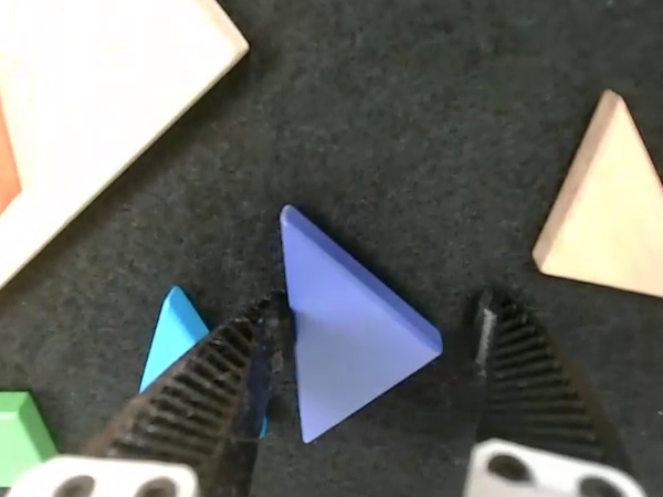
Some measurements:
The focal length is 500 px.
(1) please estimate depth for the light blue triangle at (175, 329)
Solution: It's about 12.1 cm away.
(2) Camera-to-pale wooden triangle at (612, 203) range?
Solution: About 9.8 cm from the camera.
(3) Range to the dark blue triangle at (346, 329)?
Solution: The depth is 11.8 cm.
